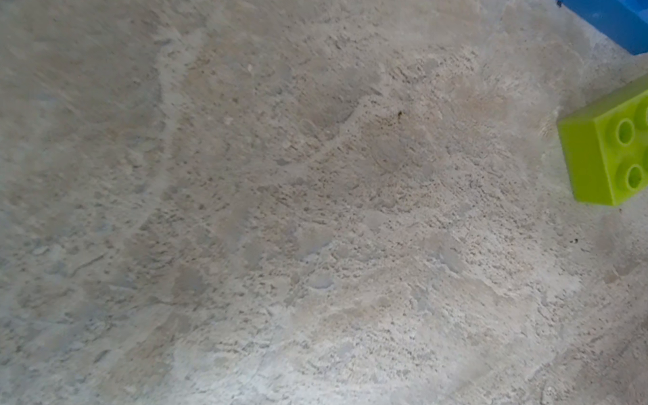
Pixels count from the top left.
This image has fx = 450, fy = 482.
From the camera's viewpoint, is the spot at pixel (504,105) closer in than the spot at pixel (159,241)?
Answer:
Nope.
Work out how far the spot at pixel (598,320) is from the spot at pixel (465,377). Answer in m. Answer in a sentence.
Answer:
It's about 0.065 m.
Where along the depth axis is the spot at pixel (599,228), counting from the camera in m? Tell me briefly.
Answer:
Maybe 0.164 m.
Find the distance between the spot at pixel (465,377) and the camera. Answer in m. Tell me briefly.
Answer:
About 0.153 m from the camera.
